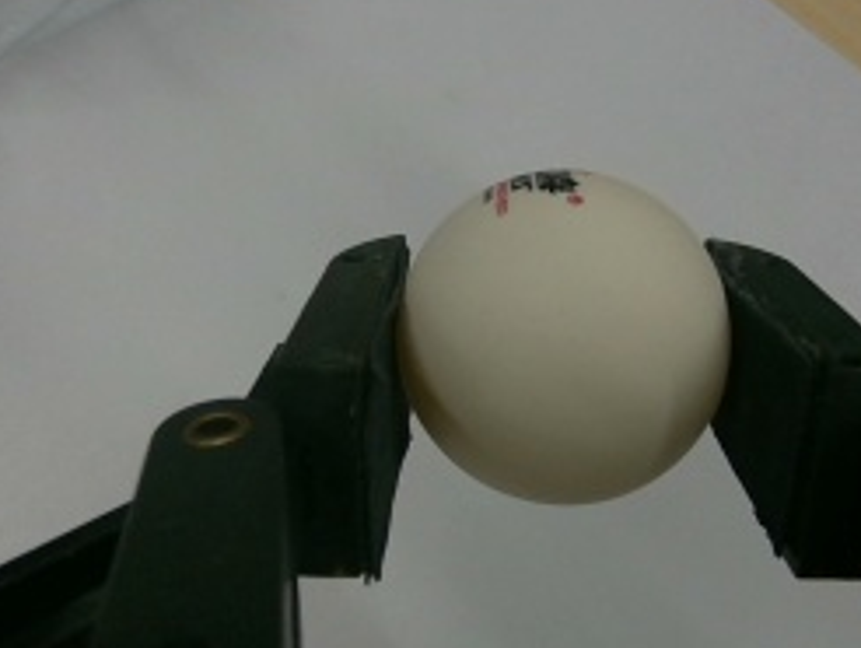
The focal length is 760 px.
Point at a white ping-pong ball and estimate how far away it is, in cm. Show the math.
Pixel: (561, 331)
Edge pixels: (400, 338), (729, 338)
Apparent size = 729 - 400 = 329 px
True size ~ 3.6 cm
Distance = focal length * true size / apparent size = 760 * 3.6 / 329 = 8.3 cm
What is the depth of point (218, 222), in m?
0.234
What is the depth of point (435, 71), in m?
0.274
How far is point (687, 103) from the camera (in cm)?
28.5
